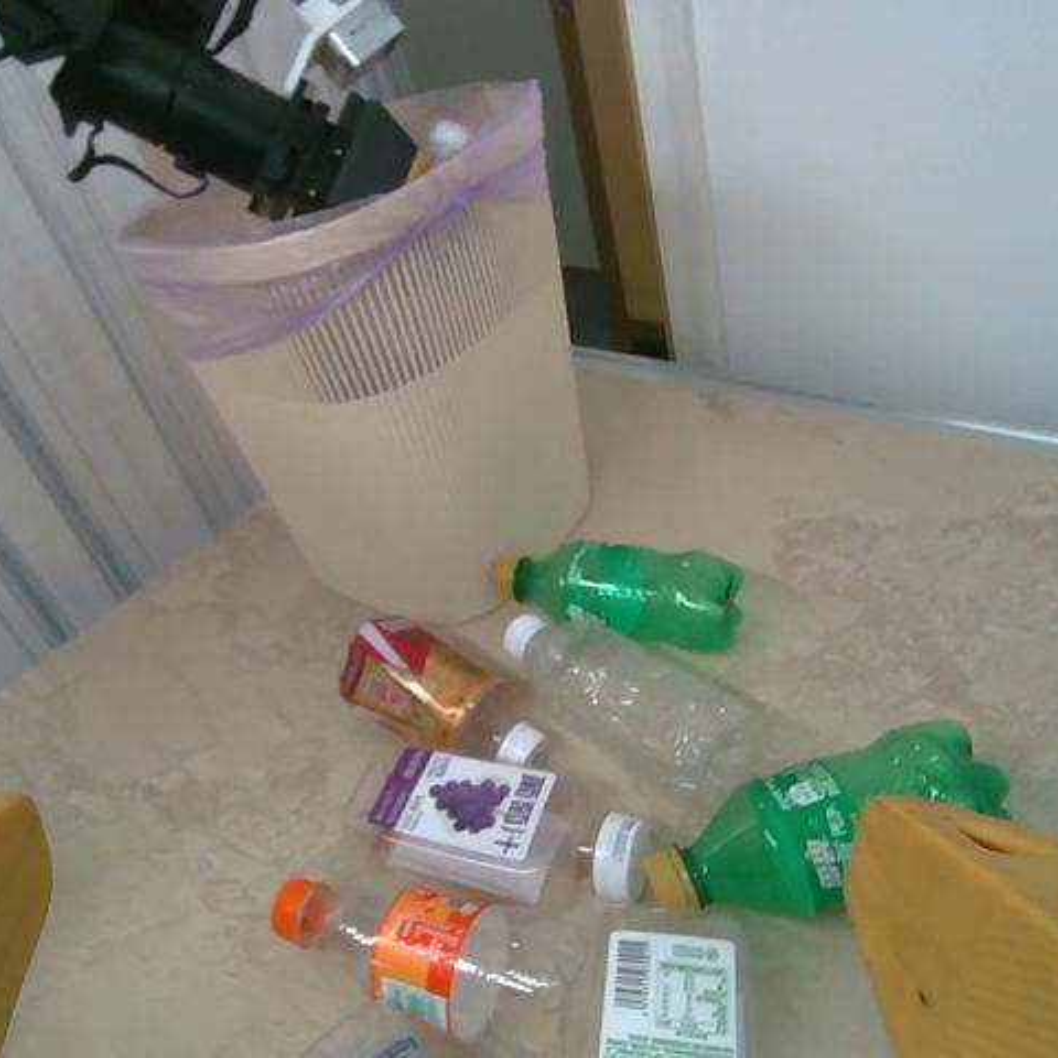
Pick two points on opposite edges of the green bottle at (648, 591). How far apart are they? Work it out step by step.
True size ≈ 16.0 cm
Opposite edges: (500, 563), (742, 609)
Size in pixels = √((742 - 500)² + (609 - 563)²) = 246 px
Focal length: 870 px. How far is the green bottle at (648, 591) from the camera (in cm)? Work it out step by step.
Distance = focal length · true size / size in pixels = 870 · 16.0 / 246 = 56.6 cm
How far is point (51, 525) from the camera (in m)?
0.79
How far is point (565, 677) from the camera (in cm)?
48.7
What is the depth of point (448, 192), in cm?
46.8
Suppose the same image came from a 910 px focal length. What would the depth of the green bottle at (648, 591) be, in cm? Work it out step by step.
Distance = focal length · true size / size in pixels = 910 · 16.0 / 246 = 59.2 cm
